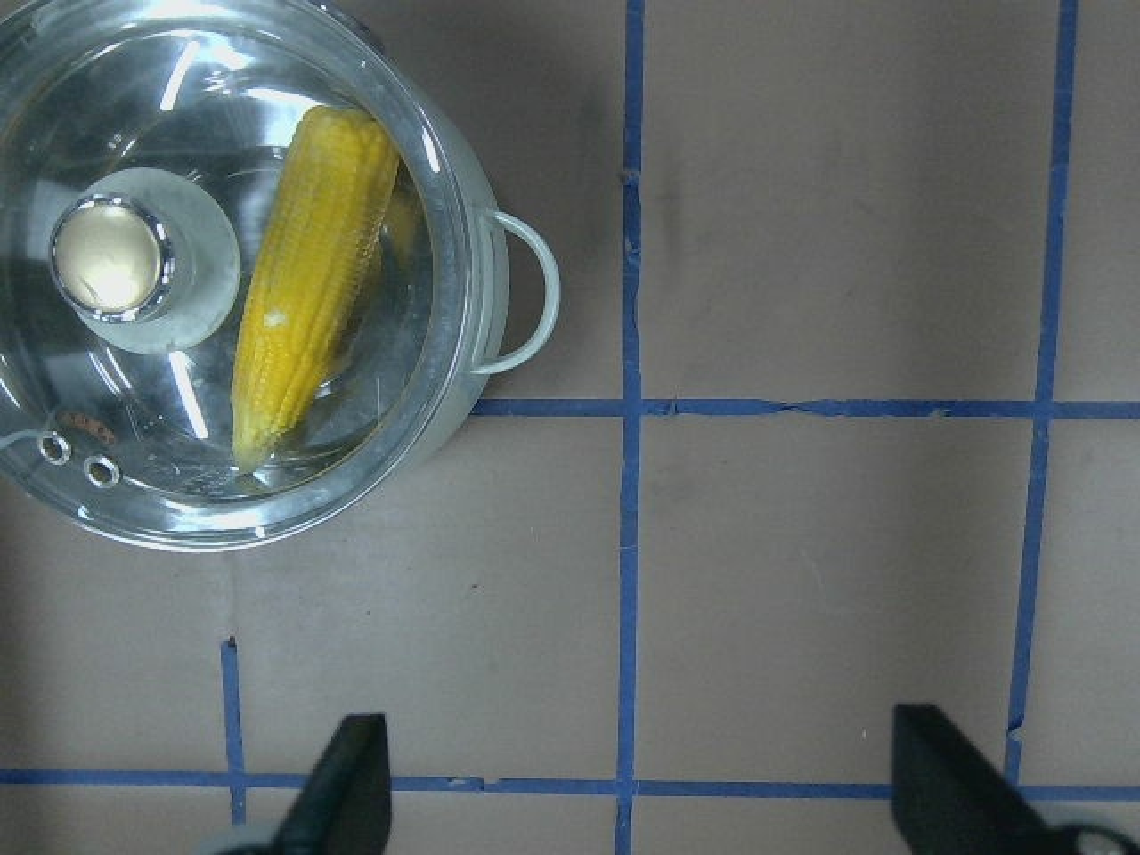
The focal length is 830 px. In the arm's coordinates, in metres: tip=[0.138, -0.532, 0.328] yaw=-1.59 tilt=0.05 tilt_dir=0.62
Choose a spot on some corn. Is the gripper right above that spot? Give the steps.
Corn: at (342, 161)
Where the gripper would land: (612, 485)
Gap right in the picture: about -0.121 m
Gap up in the picture: about 0.166 m
Picture right, in the arm's axes = (cos(yaw), sin(yaw)) = (cos(-1.59), sin(-1.59)) = (-0.019, -1.000)
Picture up, in the arm's axes = (-sin(yaw), cos(yaw)) = (1.000, -0.019)
Move = gap right * picture right + gap up * picture up = -0.121 * (-0.019, -1.000) + 0.166 * (1.000, -0.019) = (0.168, 0.118) m
New position = tip + move = (0.138, -0.532) + (0.168, 0.118) = (0.306, -0.414) m
Distance to move = sqrt(0.168^2 + 0.118^2) = 0.205 m
Lined up (within 0.02 m)? 0.205 >= 0.02, so no
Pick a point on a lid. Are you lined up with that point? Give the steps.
Lid: at (152, 114)
Where the gripper would land: (612, 485)
Gap right in the picture: about -0.221 m
Gap up in the picture: about 0.197 m
Picture right, in the arm's axes = (cos(yaw), sin(yaw)) = (cos(-1.59), sin(-1.59)) = (-0.019, -1.000)
Picture up, in the arm's axes = (-sin(yaw), cos(yaw)) = (1.000, -0.019)
Move = gap right * picture right + gap up * picture up = -0.221 * (-0.019, -1.000) + 0.197 * (1.000, -0.019) = (0.201, 0.217) m
New position = tip + move = (0.138, -0.532) + (0.201, 0.217) = (0.339, -0.315) m
Distance to move = sqrt(0.201^2 + 0.217^2) = 0.296 m
Lined up (within 0.02 m)? 0.296 >= 0.02, so no
